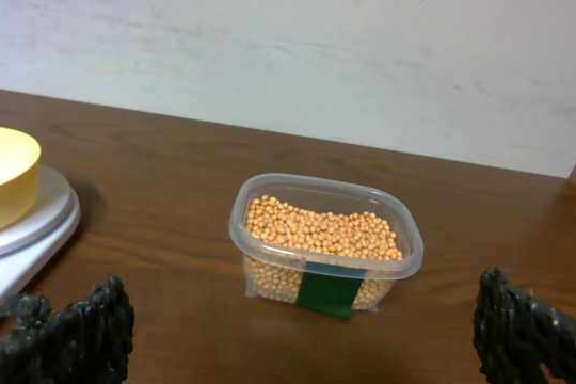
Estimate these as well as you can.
- If this photo were printed and then turned round through a full circle, which side would the scale at (2, 257) be on, right or left?
- left
- Would someone who claims the scale at (2, 257) lies left of the image centre be mistaken?
- no
